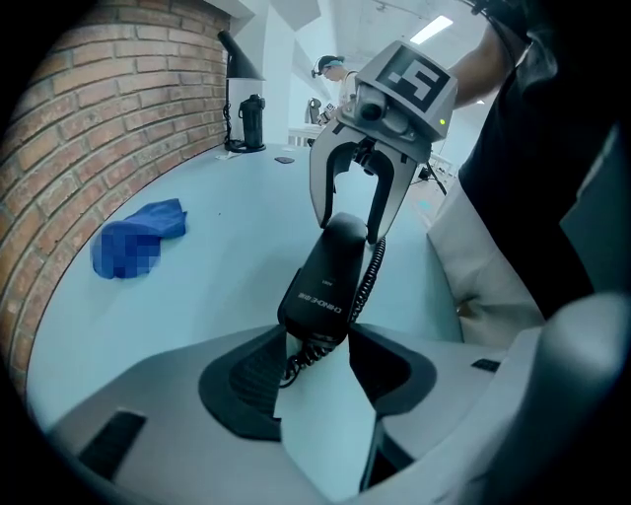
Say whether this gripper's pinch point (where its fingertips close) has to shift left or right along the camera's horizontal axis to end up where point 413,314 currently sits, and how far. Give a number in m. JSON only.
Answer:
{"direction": "right", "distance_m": 0.120}

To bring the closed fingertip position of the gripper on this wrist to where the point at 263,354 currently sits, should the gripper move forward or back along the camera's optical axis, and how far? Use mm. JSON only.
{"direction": "back", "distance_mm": 46}

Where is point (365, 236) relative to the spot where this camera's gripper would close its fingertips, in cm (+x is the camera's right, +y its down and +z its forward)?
(4.0, -6.7, 2.9)

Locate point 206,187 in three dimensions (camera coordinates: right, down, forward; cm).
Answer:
(-26.1, -15.0, 29.7)

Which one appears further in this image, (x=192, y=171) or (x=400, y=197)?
(x=192, y=171)

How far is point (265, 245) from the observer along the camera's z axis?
208 mm

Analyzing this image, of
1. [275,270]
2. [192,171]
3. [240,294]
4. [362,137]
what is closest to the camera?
[362,137]

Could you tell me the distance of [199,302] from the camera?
0.141 meters

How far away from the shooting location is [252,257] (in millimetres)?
191

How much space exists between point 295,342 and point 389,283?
145 mm

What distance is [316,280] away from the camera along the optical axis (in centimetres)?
10.7

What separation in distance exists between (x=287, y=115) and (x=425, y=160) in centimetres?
116.6

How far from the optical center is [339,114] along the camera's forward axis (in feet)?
0.384

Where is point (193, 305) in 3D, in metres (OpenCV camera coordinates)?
(-0.138, 0.063, 0.136)

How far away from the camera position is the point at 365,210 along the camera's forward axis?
1.014 ft

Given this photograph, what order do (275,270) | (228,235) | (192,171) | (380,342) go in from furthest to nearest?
(192,171) → (228,235) → (275,270) → (380,342)

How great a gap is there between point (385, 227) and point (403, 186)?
0.146 feet

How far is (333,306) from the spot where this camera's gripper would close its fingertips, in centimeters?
1.8

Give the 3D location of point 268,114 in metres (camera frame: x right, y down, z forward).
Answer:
(-0.249, -0.724, 0.616)

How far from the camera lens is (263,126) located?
620 mm

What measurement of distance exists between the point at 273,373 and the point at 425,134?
230 millimetres

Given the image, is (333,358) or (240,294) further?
(240,294)

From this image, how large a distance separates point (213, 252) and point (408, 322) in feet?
0.900

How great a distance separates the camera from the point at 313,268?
0.111m

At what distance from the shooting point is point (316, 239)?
0.229 m

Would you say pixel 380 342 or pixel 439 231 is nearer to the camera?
pixel 380 342

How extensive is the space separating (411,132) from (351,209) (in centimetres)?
19.8
